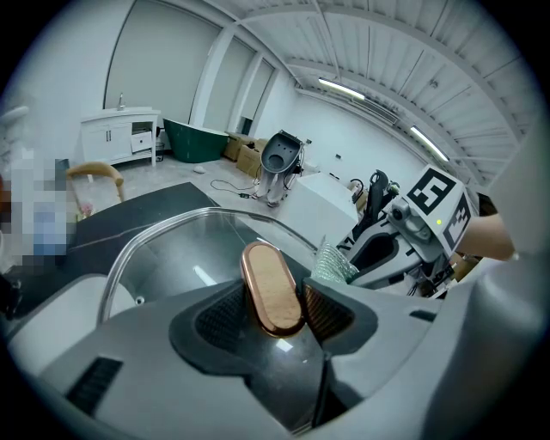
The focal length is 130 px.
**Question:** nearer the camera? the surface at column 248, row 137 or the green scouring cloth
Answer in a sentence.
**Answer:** In the depth comparison of the surface at column 248, row 137 and the green scouring cloth, the closer one is the green scouring cloth.

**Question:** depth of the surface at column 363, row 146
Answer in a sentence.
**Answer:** The surface at column 363, row 146 is at a depth of 11ft.

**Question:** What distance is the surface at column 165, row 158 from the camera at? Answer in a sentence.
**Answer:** The surface at column 165, row 158 sits 6ft from the camera.

